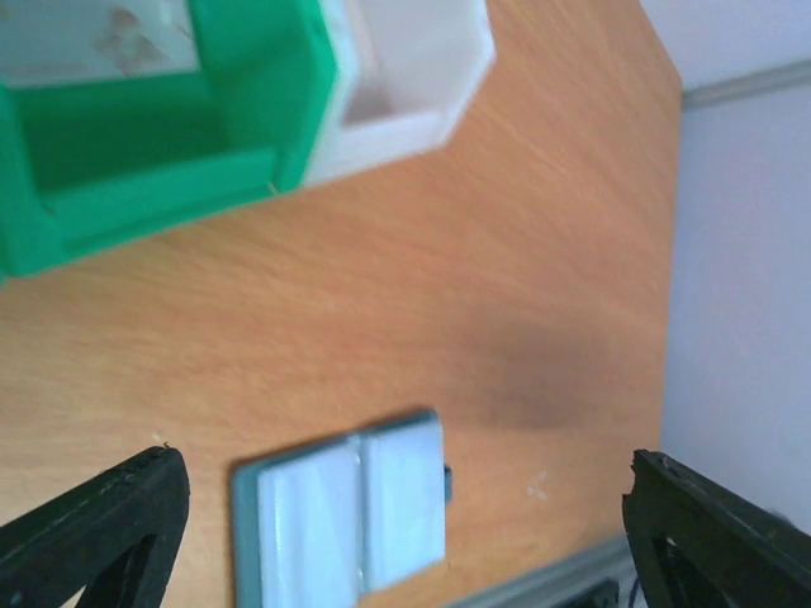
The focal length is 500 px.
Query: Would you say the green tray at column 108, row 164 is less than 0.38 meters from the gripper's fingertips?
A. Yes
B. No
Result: A
